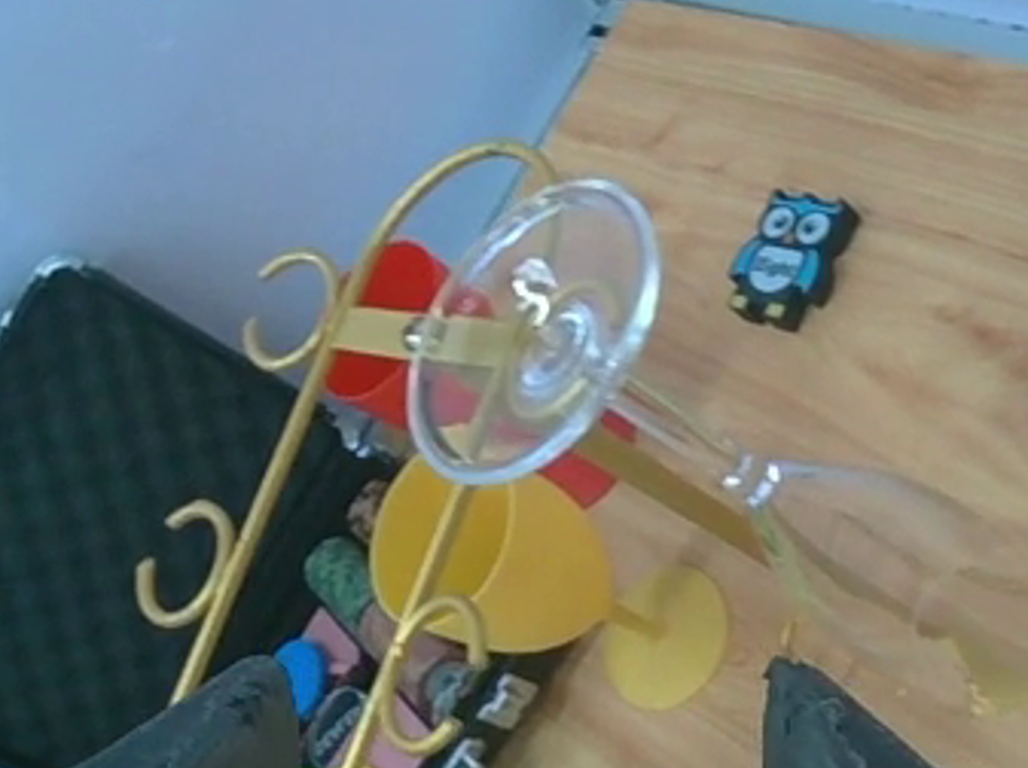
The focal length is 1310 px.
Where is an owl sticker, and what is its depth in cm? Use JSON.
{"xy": [782, 266], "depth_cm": 67.2}
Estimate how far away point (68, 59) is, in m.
0.741
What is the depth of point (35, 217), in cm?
76.7
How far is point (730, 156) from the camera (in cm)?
74.8
